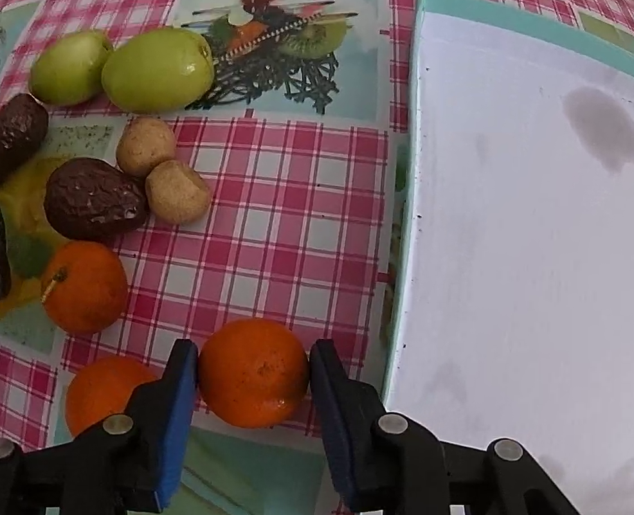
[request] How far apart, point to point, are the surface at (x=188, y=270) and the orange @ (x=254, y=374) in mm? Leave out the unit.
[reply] 56
